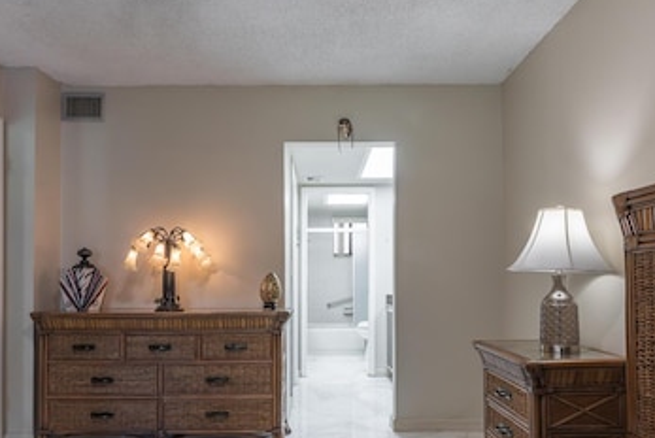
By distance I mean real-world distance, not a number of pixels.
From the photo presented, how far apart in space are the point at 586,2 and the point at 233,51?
6.32 ft

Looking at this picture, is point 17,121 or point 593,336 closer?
point 593,336

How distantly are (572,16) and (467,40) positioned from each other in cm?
60

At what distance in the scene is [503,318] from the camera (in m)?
3.82

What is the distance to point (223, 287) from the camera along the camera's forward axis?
3.91 meters

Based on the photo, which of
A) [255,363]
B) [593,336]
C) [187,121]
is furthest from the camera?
[187,121]

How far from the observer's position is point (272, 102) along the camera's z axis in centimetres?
404

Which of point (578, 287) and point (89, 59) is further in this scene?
point (89, 59)

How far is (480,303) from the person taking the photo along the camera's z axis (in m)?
3.88

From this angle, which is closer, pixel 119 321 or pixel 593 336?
pixel 593 336

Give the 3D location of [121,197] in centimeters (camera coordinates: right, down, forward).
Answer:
(-145, -14, 397)

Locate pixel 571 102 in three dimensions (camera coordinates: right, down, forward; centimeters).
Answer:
(122, -57, 284)

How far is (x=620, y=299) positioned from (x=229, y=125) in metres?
2.78

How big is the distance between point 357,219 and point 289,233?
14.4 ft

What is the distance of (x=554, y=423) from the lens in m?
1.91

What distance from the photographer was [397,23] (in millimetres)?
3072

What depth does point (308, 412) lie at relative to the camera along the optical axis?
4.37m

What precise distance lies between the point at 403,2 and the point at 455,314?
2.09 m

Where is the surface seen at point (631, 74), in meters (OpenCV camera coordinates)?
(1.21, -0.57, 2.27)

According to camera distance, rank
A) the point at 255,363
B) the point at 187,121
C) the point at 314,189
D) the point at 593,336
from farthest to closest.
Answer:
the point at 314,189, the point at 187,121, the point at 255,363, the point at 593,336

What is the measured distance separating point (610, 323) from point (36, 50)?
346 centimetres

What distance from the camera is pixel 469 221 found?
395 cm

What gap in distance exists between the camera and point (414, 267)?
3920mm
